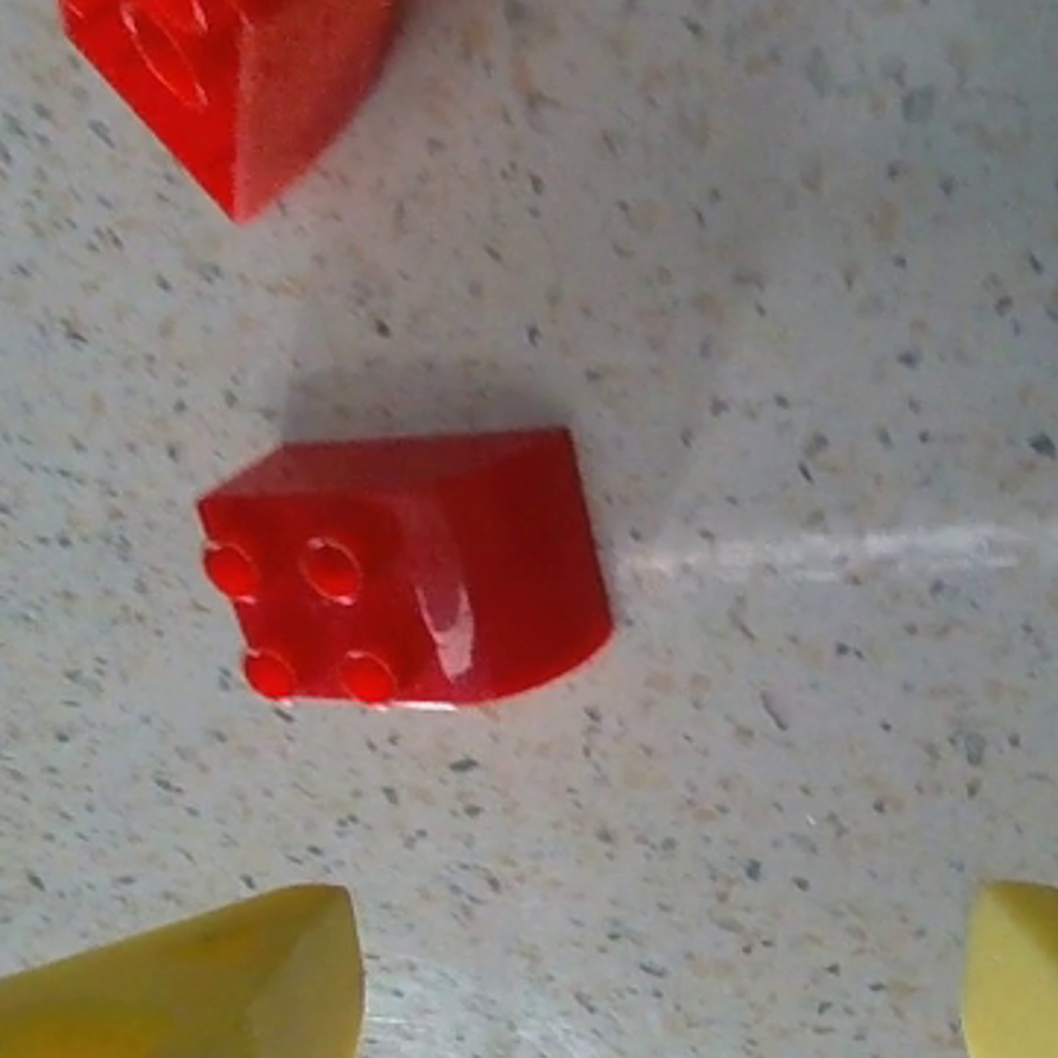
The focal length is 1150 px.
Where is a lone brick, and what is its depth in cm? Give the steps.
Position in the image: (404, 568)
Endpoints: (215, 583), (600, 561)
Apparent size = √((600 - 215)² + (583 - 561)²) = 386 px
Real size ≈ 5.0 cm
Depth = focal length · real size / apparent size = 1150 · 5.0 / 386 = 14.9 cm
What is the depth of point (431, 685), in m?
0.15
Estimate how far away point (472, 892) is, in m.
0.20
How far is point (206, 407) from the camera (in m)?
0.17
